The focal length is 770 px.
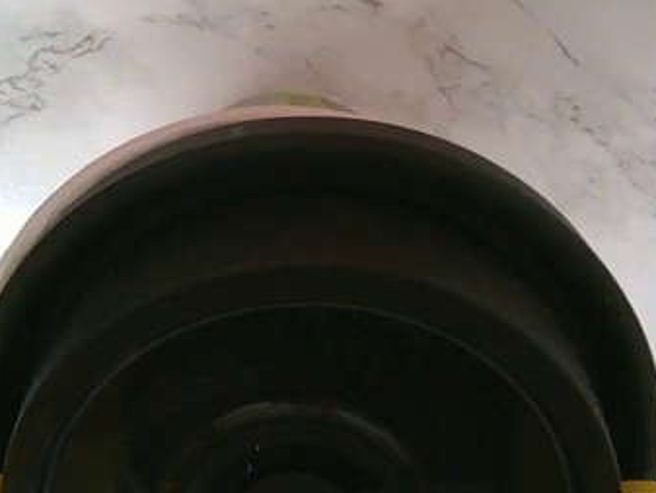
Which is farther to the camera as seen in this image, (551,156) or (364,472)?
(551,156)

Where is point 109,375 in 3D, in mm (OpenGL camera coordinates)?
(-22, -13, -78)

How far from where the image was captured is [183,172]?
0.08m

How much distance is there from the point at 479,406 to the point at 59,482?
4.7cm

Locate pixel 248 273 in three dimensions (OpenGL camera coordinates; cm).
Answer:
(-0.8, -0.3, -7.3)

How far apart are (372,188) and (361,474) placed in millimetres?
30

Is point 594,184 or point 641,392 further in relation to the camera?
point 594,184

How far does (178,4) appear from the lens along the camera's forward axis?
0.19 m

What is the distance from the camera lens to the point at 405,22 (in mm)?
196

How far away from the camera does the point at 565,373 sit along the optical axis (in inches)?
3.09

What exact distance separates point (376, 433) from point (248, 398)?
0.045 feet

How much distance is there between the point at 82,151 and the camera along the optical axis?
20.4 cm

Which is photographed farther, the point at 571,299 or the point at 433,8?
the point at 433,8

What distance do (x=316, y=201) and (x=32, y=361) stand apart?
41 millimetres

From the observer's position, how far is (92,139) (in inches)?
7.98

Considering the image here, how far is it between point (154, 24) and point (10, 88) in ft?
0.14

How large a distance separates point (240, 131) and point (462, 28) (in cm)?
13.0

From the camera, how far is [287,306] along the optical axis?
0.246ft

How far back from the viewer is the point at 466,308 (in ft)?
0.25

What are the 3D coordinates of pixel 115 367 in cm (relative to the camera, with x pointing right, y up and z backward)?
(-2.1, -1.2, -7.7)

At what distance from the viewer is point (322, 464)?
3.19 inches
